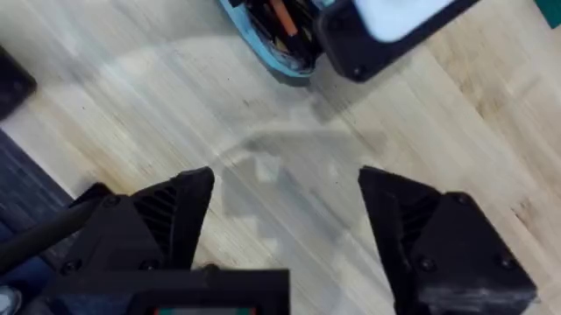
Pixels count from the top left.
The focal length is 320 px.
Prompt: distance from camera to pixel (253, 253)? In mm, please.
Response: Along the camera's viewing axis, pixel (253, 253) is 415 mm out.

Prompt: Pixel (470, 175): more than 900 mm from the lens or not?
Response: no

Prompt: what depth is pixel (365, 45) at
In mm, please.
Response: The depth of pixel (365, 45) is 111 mm.

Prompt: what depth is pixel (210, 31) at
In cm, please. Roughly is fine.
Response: In camera coordinates, pixel (210, 31) has a depth of 38 cm.

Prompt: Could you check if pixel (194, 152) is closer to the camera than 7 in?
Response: no

